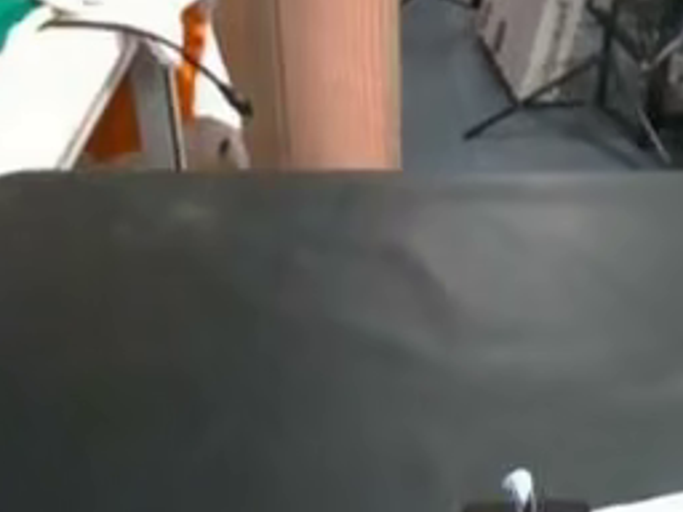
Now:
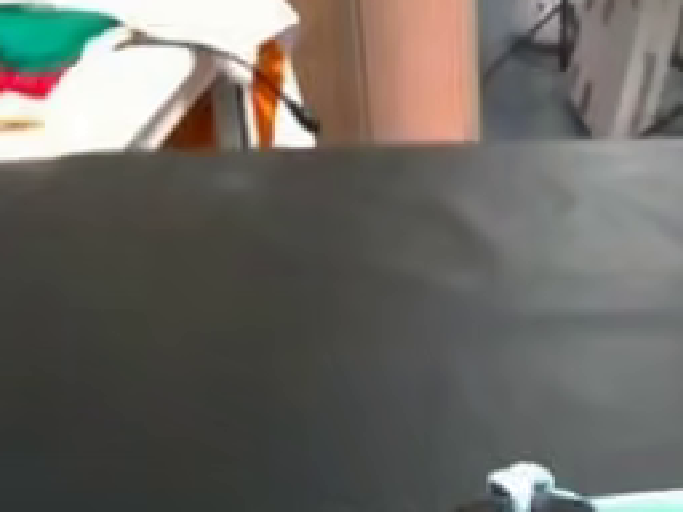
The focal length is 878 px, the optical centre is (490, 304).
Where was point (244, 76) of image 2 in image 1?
[171, 57]
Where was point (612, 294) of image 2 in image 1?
[556, 351]
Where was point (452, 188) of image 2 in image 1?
[401, 225]
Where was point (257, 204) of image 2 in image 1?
[212, 239]
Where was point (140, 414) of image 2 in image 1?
[130, 485]
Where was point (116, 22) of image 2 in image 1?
[38, 2]
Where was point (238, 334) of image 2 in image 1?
[213, 394]
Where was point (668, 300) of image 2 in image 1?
[606, 358]
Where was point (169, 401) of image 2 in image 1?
[156, 470]
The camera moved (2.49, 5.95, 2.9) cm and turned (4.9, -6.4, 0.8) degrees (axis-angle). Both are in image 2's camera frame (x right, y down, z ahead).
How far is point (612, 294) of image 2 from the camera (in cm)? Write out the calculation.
In image 1: (556, 351)
Lens distortion: small
Without the rotation = (556, 351) rotated by (-4.9, 6.4, -0.8) degrees = (658, 427)
Shift in y = 427 − 294 = 133 px
Pixels from centre = 427 − 304 = 123 px
Depth = (focal length × move down − pixels from centre × move ahead) ÷ shift = (878 × 5.95 − 123 × 2.9) ÷ 133 = (5224.1 − 356.7) ÷ 133 = 4867.4 ÷ 133 = 36.6 cm
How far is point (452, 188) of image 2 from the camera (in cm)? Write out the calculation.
In image 1: (401, 225)
Lens distortion: small
Without the rotation = (401, 225) rotated by (-4.9, 6.4, -0.8) degrees = (499, 301)
Shift in y = 301 − 188 = 113 px
Pixels from centre = 301 − 304 = -3 px
Depth = (focal length × move down − pixels from centre × move ahead) ÷ shift = (878 × 5.95 − (-3) × 2.9) ÷ 113 = (5224.1 − (-8.7)) ÷ 113 = 5232.8 ÷ 113 = 46.3 cm
